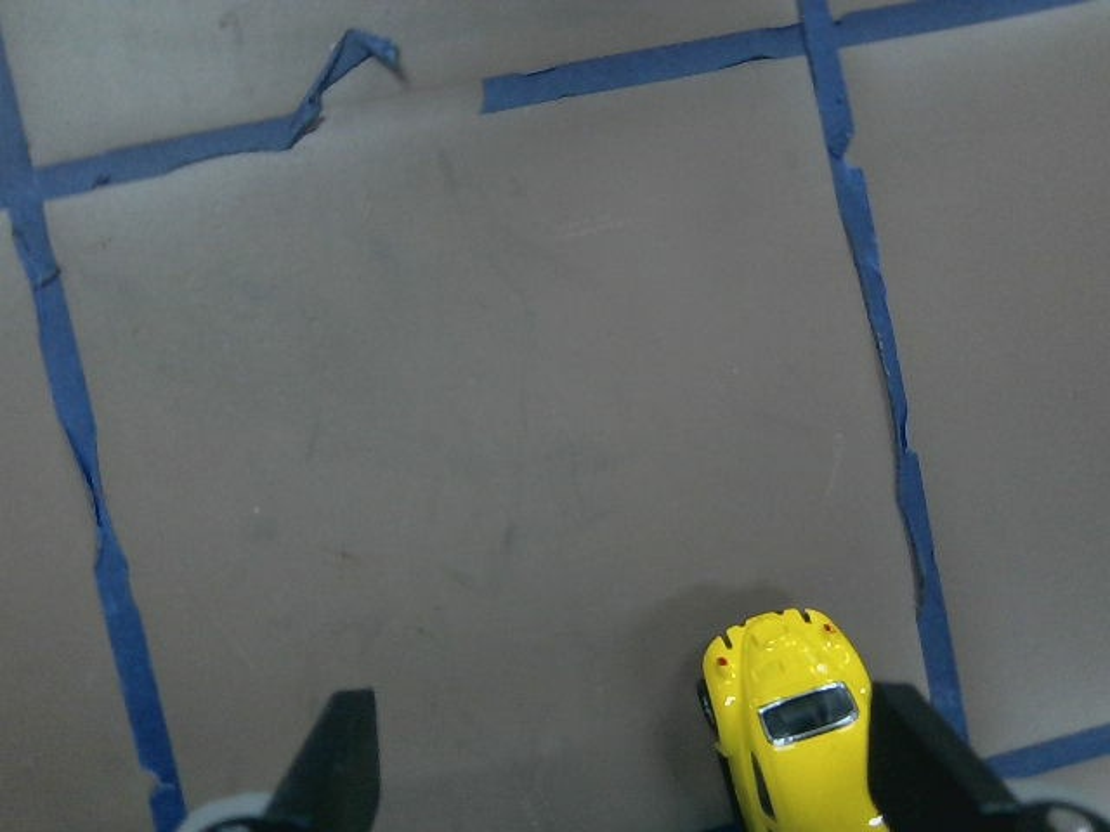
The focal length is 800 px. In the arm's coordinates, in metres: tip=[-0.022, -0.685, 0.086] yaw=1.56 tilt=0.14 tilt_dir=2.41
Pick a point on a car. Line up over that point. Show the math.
Car: at (784, 685)
Spot straight below the gripper: (575, 612)
Gap right in the image ≈ 0.055 m
Gap up in the image ≈ -0.016 m
Image right, in the arm's axes = (cos(yaw), sin(yaw)) = (cos(1.56), sin(1.56)) = (0.011, 1.000)
Image up, in the arm's axes = (-sin(yaw), cos(yaw)) = (-1.000, 0.011)
Move = gap right · image right + gap up · image up = 0.055 · (0.011, 1.000) + (-0.016) · (-1.000, 0.011) = (0.017, 0.055) m
Target = tip + move = (-0.022, -0.685) + (0.017, 0.055) = (-0.005, -0.630) m
Length of the move = √(0.017² + 0.055²) = 0.058 m
Already lined up (within 0.02 m)? 0.058 ≥ 0.02, so no
